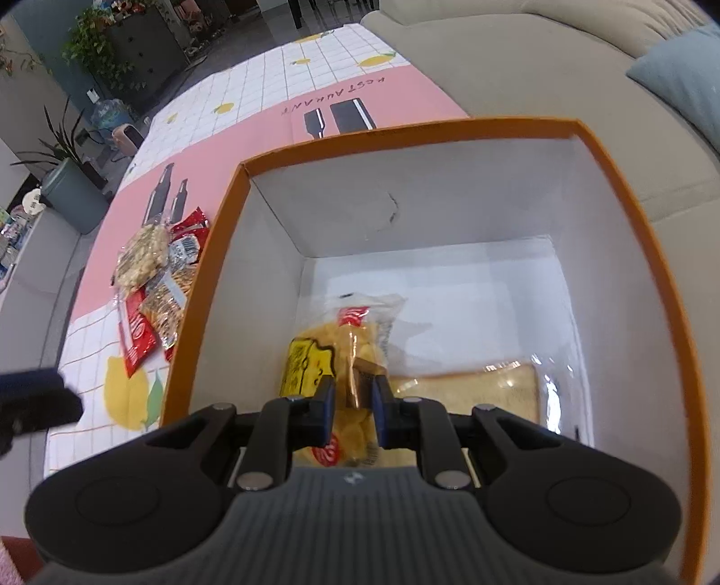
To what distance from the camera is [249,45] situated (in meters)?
2.321

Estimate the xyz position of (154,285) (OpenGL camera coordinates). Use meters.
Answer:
(-0.208, 0.021, -0.305)

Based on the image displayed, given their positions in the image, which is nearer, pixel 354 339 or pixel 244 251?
pixel 354 339

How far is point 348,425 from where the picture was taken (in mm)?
145

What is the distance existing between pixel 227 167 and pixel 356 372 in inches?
14.80

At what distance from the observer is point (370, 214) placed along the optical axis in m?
0.226

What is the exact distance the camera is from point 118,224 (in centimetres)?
44.6

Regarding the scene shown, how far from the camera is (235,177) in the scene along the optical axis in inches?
7.14

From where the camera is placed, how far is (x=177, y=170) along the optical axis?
1.500 ft

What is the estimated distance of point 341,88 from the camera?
0.438m

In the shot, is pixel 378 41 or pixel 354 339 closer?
pixel 354 339

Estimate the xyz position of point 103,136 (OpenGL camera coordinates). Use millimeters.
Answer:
(-1893, 1273, -1765)

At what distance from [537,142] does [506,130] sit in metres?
0.021

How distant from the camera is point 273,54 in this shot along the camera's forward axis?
2.117ft

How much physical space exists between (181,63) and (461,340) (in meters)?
4.019

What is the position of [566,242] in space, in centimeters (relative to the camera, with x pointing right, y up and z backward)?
(14.9, 4.4, -20.1)

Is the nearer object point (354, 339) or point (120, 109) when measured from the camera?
point (354, 339)

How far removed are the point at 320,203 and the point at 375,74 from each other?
373 millimetres

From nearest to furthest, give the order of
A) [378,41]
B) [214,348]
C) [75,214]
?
[214,348]
[378,41]
[75,214]

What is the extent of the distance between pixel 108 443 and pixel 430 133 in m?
0.386

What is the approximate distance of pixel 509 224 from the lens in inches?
8.82

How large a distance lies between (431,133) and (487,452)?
16.1 cm

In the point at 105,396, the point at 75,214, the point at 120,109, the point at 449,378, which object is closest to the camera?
the point at 449,378
